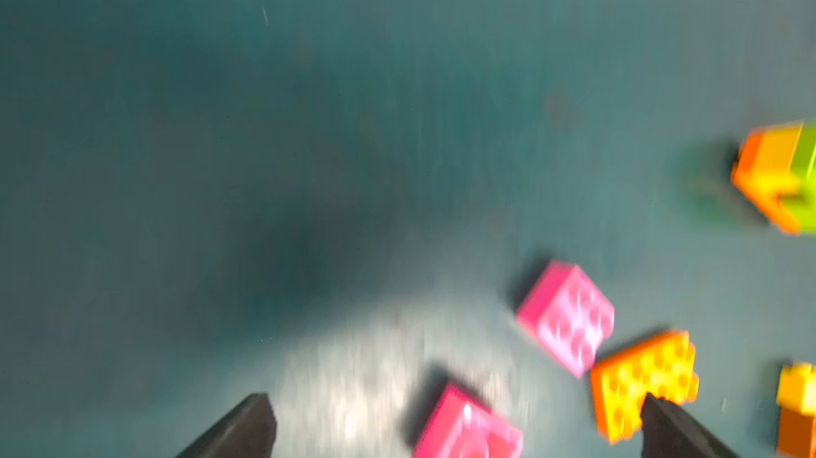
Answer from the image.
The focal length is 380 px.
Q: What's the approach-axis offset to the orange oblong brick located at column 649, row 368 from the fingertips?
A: 7.6 centimetres
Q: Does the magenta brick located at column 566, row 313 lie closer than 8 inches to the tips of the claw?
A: yes
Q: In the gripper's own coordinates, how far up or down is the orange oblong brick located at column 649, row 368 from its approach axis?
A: 6.9 centimetres down
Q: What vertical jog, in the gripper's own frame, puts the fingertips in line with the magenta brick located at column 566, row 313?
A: 2.6 centimetres down
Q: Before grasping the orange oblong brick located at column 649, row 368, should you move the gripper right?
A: yes
